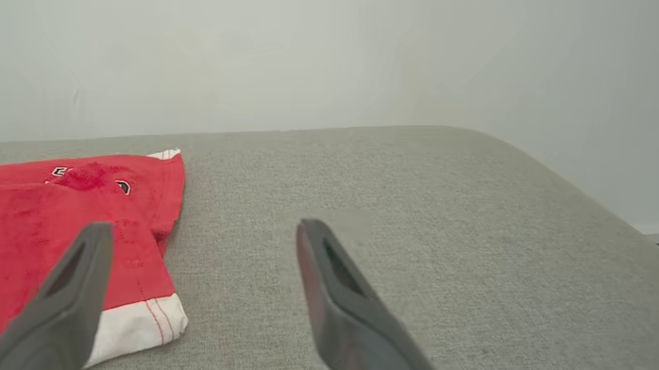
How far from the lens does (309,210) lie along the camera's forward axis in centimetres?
33.7

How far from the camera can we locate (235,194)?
346mm

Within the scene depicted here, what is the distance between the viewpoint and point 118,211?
0.264 metres

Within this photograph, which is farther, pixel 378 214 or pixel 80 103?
pixel 80 103

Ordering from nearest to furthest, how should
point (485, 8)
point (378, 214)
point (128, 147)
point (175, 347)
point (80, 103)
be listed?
point (175, 347)
point (378, 214)
point (128, 147)
point (80, 103)
point (485, 8)

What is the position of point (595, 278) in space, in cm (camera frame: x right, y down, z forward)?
(16.0, 5.9, 31.7)

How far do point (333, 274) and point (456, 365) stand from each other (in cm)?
17.2

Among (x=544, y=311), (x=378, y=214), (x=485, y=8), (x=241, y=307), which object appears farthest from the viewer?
(x=485, y=8)

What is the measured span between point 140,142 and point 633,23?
0.665 meters

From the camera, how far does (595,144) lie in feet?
2.583

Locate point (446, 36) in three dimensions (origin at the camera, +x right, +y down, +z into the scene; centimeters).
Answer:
(14.7, -19.3, 66.5)

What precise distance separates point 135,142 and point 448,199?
0.969ft

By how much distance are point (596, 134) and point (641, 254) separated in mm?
474

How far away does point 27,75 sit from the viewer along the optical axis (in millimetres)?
548

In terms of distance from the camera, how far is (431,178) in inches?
16.16

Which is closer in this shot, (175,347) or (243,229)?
(175,347)

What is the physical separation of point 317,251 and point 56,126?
0.618m

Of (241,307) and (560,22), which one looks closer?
(241,307)

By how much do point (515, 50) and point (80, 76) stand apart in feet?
1.908

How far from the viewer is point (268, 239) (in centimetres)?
30.1

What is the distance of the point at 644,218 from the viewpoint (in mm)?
872

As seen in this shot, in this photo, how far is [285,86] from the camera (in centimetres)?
64.1

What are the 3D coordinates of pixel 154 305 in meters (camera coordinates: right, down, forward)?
(-0.086, 0.060, 0.213)
